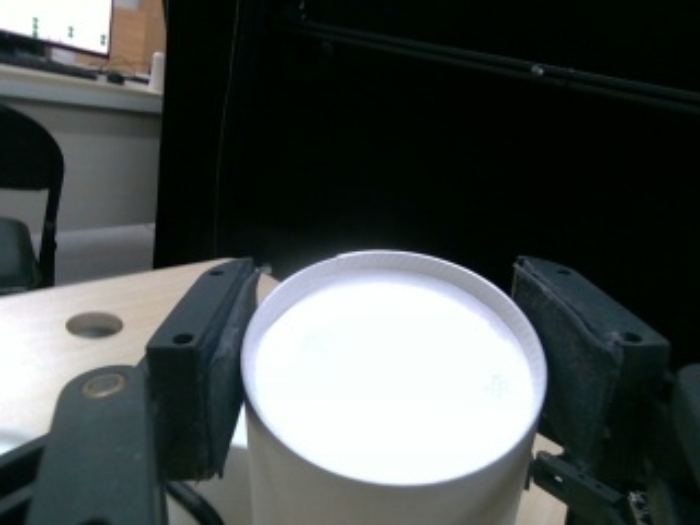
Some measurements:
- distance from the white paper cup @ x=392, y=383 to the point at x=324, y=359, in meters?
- 0.013 m.
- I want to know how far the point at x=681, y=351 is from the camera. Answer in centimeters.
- 92.9 cm.
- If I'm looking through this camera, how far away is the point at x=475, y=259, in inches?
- 44.4 in.
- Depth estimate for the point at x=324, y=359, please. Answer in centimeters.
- 8.4 cm.
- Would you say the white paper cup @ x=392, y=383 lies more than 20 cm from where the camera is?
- No.
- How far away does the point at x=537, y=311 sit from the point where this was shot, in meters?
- 0.094 m.
